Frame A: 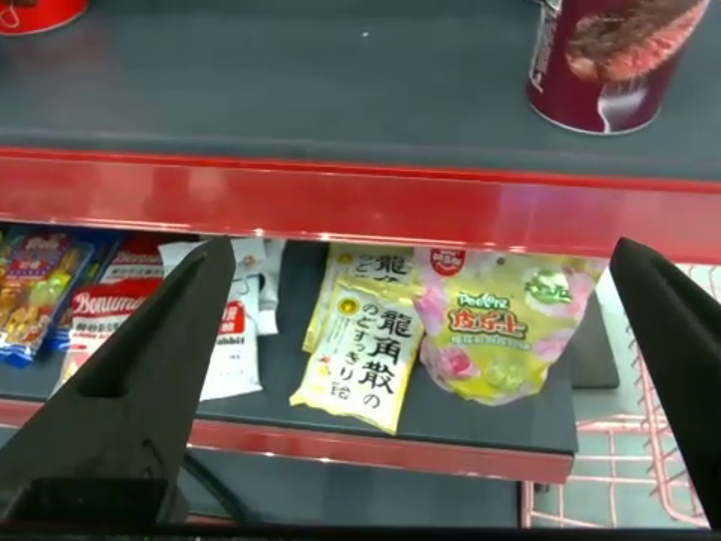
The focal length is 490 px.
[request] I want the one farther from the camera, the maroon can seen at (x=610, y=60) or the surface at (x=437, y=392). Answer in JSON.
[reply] {"result": "surface at (x=437, y=392)"}
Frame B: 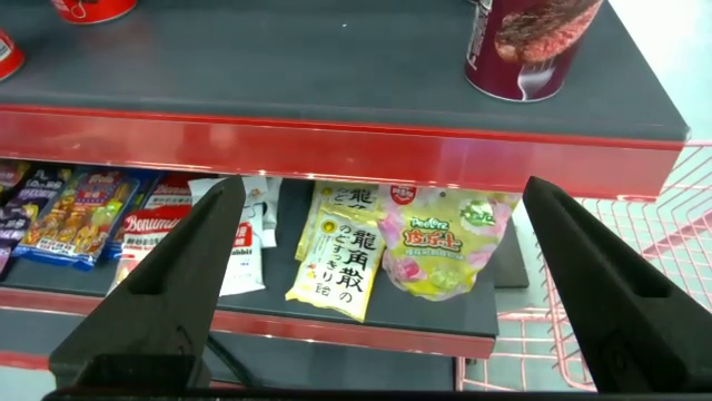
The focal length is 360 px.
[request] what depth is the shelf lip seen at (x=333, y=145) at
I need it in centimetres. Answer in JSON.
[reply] {"result_cm": 24.2}
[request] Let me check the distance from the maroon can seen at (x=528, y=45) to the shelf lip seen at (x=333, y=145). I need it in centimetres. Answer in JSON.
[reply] {"result_cm": 12.9}
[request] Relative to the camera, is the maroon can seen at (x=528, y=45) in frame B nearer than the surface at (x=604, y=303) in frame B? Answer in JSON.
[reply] {"result": false}
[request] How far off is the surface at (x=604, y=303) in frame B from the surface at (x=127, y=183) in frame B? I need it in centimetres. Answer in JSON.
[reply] {"result_cm": 82.4}
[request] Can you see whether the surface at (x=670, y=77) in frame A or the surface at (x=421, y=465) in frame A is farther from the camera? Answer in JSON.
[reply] {"result": "surface at (x=421, y=465) in frame A"}
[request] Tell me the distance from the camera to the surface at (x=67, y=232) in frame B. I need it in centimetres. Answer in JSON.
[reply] {"result_cm": 66.8}
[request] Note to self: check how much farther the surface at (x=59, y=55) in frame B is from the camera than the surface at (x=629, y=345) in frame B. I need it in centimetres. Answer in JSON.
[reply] {"result_cm": 22.8}
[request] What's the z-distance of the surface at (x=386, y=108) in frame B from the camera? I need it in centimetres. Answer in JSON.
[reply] {"result_cm": 23.7}
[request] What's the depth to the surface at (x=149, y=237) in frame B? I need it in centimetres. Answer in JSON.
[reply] {"result_cm": 64.4}
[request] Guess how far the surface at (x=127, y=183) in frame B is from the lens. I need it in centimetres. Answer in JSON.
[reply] {"result_cm": 72.9}
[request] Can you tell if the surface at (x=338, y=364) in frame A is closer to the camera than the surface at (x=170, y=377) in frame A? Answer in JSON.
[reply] {"result": false}
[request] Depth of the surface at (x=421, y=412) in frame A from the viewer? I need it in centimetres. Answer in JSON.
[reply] {"result_cm": 59.2}
